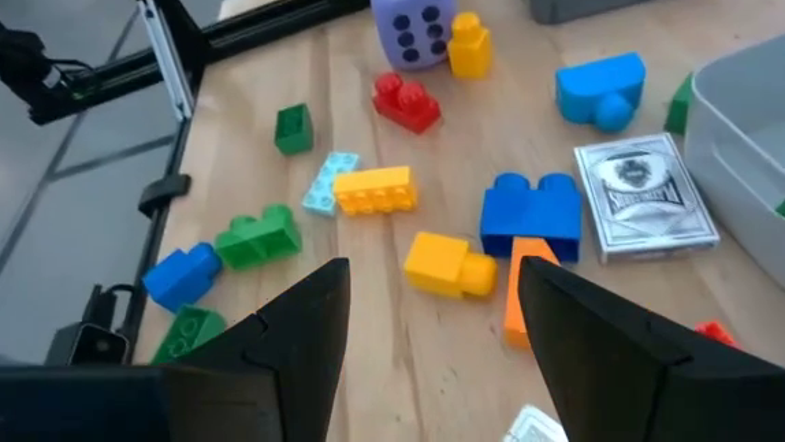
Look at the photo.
When listing objects in order starting from the image's left edge, does the blue plastic brick at x=599, y=86 come before or after the gripper? Answer: after
Would the blue plastic brick at x=599, y=86 appear on the right or left if this photo were shown mirrored? Answer: left
Would the blue plastic brick at x=599, y=86 have a bigger row number than the small green plastic brick at x=259, y=241 in an image array where row 0 is the top? Answer: no
Compared with the small green plastic brick at x=259, y=241, does the blue plastic brick at x=599, y=86 have more room between it and the photo's bottom edge? Answer: yes
